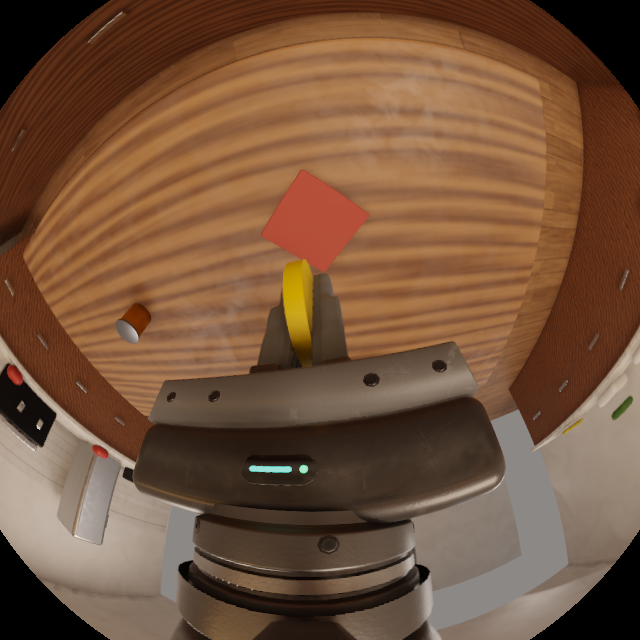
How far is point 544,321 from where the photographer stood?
1464 millimetres

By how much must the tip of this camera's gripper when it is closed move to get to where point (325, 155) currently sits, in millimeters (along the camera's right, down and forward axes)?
(14, -185, 85)

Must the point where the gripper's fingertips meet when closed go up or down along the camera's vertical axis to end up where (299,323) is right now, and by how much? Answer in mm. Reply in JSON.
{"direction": "down", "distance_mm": 22}

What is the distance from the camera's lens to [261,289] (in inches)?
14.24

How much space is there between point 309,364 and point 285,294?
3.7 cm

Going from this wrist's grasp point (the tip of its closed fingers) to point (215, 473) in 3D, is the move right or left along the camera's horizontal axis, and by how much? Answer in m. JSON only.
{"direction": "left", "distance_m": 0.020}

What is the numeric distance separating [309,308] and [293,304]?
13 millimetres

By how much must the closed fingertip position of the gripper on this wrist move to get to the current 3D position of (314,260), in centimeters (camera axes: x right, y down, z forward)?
(-0.1, -6.6, 17.4)

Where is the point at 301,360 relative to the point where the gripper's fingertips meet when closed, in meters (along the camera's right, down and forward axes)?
(-0.001, 0.040, -0.044)

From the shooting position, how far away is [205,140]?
21.2cm

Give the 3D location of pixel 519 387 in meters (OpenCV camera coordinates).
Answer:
(2.361, 0.799, 1.924)

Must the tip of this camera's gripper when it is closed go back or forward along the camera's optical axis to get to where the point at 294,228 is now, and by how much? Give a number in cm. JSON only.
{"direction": "forward", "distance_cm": 14.3}

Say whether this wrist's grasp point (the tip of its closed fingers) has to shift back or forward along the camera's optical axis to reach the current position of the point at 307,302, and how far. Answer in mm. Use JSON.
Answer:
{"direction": "back", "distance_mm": 46}

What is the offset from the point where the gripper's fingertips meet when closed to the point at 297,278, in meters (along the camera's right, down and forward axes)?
(-0.003, 0.002, -0.050)

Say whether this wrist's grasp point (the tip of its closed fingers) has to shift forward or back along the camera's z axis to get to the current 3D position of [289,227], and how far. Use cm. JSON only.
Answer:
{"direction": "forward", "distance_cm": 14.2}

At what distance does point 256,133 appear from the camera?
0.704ft

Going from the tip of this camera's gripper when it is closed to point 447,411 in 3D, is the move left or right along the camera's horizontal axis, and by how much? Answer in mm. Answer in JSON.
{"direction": "right", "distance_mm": 39}

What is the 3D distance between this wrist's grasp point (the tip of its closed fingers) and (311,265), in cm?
19.4

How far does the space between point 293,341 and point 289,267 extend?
0.119 feet

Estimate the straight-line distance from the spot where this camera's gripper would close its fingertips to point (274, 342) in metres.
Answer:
0.061
